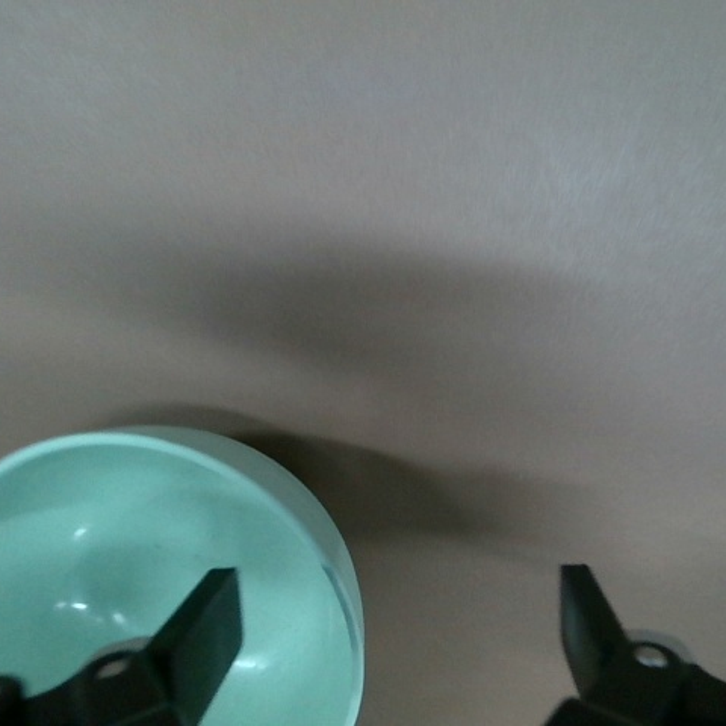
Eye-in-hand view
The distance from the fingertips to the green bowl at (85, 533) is 5 inches.
